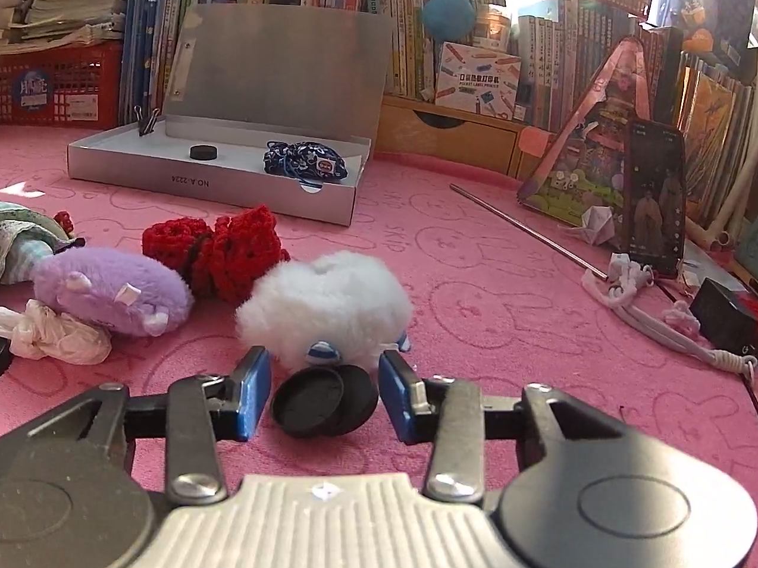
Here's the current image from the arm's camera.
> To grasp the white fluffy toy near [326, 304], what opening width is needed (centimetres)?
Roughly 8.3 cm.
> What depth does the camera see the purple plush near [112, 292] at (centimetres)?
Roughly 16.9 cm.
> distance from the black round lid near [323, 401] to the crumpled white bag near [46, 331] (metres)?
Roughly 0.128 m.
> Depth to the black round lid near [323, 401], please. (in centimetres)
Roughly 17.2 cm.
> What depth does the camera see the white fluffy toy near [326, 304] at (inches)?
Roughly 7.7 in.
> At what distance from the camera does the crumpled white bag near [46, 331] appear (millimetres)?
Roughly 170 mm.
